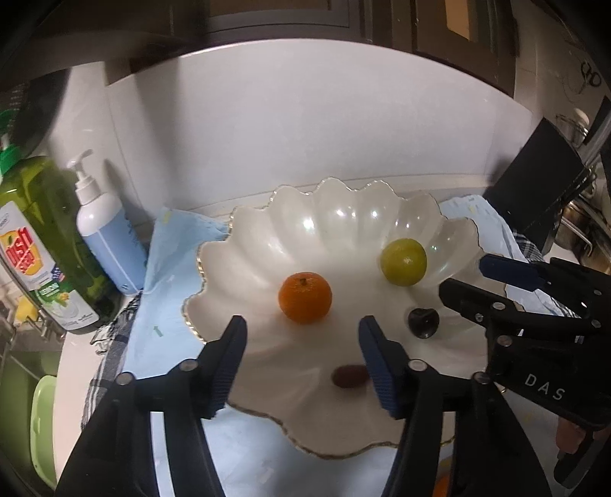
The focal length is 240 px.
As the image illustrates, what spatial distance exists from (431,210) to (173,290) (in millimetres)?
316

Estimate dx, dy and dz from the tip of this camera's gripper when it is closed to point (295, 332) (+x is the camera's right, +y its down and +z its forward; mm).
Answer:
(-6, 29, 68)

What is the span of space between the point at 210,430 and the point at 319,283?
0.154 meters

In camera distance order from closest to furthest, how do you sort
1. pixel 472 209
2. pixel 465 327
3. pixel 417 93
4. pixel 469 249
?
pixel 465 327 < pixel 469 249 < pixel 417 93 < pixel 472 209

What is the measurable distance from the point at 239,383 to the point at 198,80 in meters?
0.267

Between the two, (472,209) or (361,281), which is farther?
(472,209)

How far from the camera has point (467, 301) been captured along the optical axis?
108mm

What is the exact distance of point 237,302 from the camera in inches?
7.90

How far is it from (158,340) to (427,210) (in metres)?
0.330

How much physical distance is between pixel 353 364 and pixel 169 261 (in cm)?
23.1

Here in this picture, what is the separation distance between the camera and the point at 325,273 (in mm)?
248

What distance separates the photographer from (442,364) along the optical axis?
0.157 meters

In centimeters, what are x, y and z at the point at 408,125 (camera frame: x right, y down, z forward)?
(14.4, -18.3, 25.8)

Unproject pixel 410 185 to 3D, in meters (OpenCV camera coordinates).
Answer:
(0.165, -0.113, 0.319)

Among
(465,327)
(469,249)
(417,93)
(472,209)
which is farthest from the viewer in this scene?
(472,209)

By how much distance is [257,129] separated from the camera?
0.736 feet

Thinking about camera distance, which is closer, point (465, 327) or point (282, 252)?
point (465, 327)

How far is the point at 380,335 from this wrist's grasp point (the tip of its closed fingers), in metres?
0.050

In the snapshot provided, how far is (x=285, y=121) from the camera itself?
226mm

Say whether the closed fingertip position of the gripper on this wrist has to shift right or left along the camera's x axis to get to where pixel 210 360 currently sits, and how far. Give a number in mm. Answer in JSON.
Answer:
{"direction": "left", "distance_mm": 34}

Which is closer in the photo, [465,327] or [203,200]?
[465,327]

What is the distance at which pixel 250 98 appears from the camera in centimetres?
19.7

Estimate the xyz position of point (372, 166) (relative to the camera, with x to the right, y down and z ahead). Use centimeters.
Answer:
(9.6, -12.7, 29.3)

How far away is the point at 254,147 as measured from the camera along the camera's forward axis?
238 mm

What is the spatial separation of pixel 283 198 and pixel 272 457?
254 mm

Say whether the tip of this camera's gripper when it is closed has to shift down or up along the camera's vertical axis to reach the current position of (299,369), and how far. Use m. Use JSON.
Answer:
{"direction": "down", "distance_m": 0.050}

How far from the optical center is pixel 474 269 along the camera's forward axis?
191 millimetres
